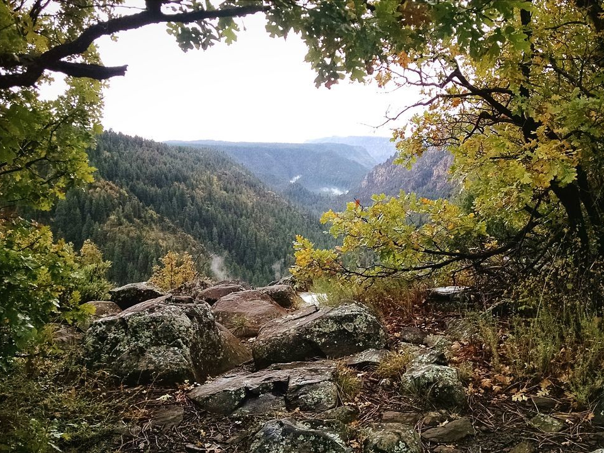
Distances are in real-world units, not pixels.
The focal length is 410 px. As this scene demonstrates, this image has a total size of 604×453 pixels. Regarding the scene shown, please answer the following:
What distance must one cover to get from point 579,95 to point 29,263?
225 inches

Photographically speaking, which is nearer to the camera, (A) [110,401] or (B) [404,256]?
(A) [110,401]

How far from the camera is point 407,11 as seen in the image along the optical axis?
2.37 metres

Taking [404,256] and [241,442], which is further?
[404,256]

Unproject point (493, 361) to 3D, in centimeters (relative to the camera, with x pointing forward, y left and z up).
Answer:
(458, -222, -156)

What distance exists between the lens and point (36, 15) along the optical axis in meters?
3.70

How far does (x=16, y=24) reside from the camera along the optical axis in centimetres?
256

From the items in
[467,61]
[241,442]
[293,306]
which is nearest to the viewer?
[241,442]

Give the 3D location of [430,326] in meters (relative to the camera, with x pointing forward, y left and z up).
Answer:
(6.32, -2.04, -1.57)

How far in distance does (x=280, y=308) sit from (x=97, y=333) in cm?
455

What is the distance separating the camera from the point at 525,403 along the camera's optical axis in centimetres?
400

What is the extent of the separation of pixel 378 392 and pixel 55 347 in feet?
11.1

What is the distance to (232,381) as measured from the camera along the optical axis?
5.12 metres

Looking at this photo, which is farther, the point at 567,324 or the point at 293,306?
the point at 293,306

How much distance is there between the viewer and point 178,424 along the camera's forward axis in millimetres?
4368

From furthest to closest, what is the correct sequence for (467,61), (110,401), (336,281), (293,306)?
1. (293,306)
2. (336,281)
3. (467,61)
4. (110,401)

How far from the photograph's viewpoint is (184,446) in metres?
3.98

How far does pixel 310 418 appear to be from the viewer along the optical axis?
3.91 m

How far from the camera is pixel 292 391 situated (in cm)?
455

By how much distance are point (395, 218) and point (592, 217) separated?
8.52ft

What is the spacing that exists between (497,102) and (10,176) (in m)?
5.75

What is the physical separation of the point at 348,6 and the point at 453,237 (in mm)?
4507

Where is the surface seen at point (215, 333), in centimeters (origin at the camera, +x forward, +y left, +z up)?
(615, 126, -159)
